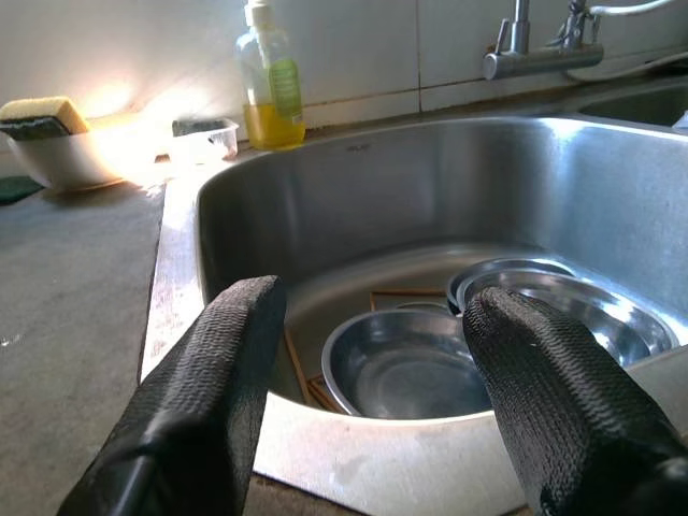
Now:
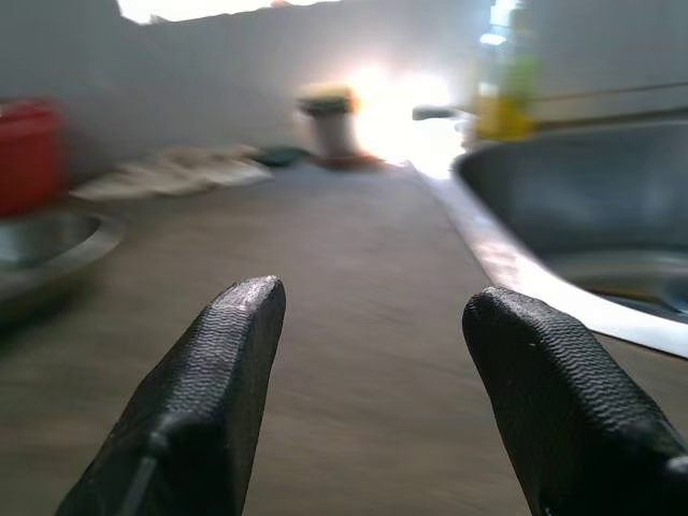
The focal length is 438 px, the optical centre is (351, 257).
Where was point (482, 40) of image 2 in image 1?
[238, 43]
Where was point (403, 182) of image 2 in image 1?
[135, 216]
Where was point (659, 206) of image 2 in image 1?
[441, 203]
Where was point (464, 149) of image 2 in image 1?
[228, 164]
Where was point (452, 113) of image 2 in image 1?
[223, 124]
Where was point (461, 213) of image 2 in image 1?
[169, 258]
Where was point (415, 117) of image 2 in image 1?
[177, 132]
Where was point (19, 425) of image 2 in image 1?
out of view
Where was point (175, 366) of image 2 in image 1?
on the gripper
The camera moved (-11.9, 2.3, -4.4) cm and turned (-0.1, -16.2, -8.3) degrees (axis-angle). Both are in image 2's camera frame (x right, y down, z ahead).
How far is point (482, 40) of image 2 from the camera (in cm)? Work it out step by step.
Match in image 1: (238, 43)
Lens distortion: small
Corrected for the turn = (238, 43) rotated by (0.1, 16.2, 8.3) degrees = (395, 42)
Shift in x = 395 - 482 = -87 px
Pixels from centre = 395 - 351 = 44 px
Depth = (focal length * move right - pixels from centre * move ahead) / shift = (438 * (-11.9) - 44 * (-4.4)) / (-87) = (-5212.2 - (-193.6)) / (-87) = -5018.6 / (-87) = 57.7 cm
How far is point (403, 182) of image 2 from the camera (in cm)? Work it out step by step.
Match in image 1: (135, 216)
Lens distortion: small
Corrected for the turn = (135, 216) rotated by (0.1, 16.2, 8.3) degrees = (280, 199)
Shift in x = 280 - 403 = -123 px
Pixels from centre = 280 - 351 = -71 px
Depth = (focal length * move right - pixels from centre * move ahead) / shift = (438 * (-11.9) - (-71) * (-4.4)) / (-123) = (-5212.2 - 312.4) / (-123) = -5524.6 / (-123) = 44.9 cm
